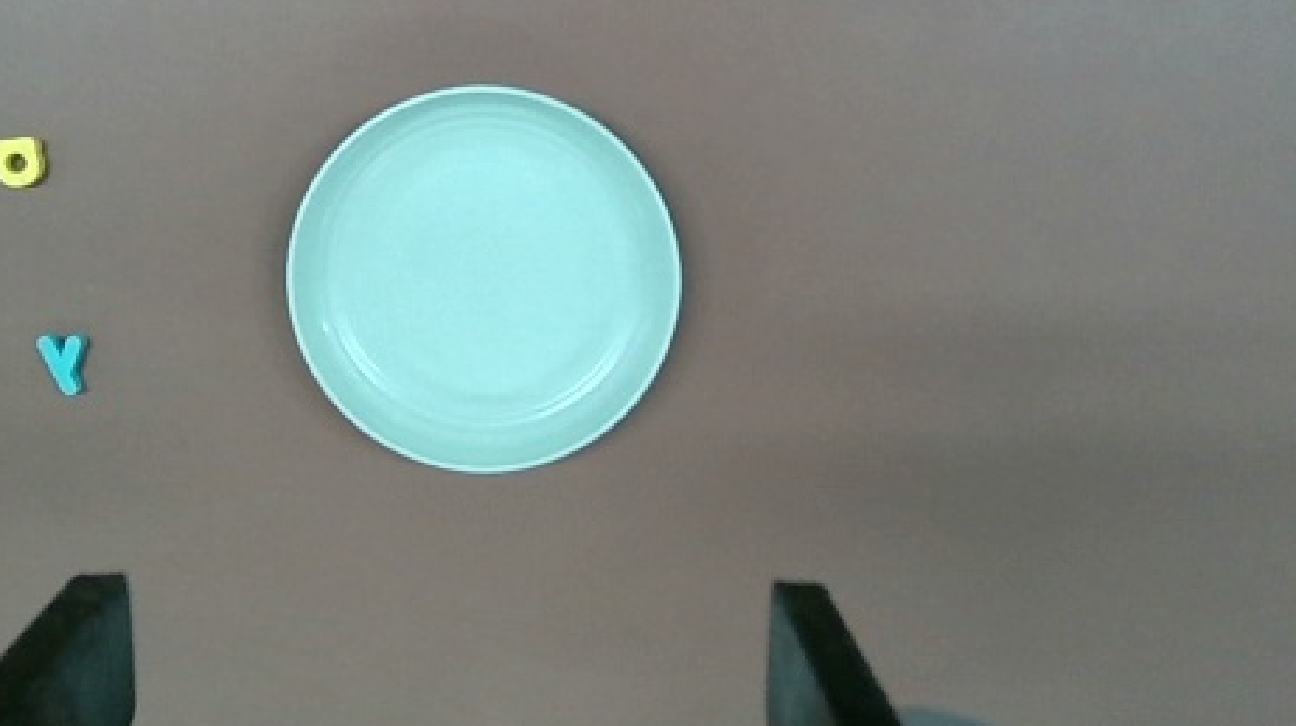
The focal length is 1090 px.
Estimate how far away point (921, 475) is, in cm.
58.5
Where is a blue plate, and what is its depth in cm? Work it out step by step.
Position in the image: (483, 256)
Opposite edges: (287, 280), (680, 280)
Size in the image = 680 - 287 = 393 px
True size ≈ 19.9 cm
Depth = focal length · true size / size in the image = 1090 · 19.9 / 393 = 55.2 cm
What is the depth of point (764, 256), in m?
0.571
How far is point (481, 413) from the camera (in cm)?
57.7
